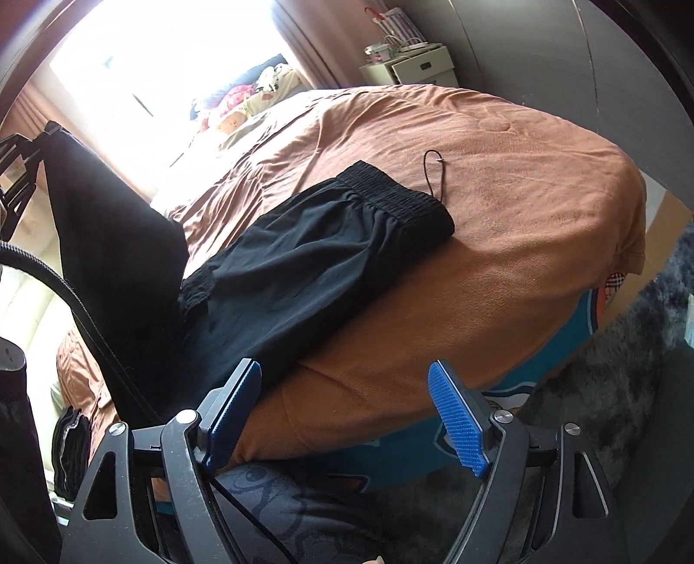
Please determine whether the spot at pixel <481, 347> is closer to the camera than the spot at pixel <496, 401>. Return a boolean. True
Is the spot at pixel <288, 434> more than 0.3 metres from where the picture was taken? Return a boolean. False
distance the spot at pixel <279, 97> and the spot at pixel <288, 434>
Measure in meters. 1.657 metres
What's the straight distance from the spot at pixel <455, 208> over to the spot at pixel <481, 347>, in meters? 0.117 metres
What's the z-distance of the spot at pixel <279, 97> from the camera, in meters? 1.243 metres
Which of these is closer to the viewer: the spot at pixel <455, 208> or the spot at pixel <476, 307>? The spot at pixel <476, 307>
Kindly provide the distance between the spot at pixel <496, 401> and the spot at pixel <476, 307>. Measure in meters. 0.144 metres
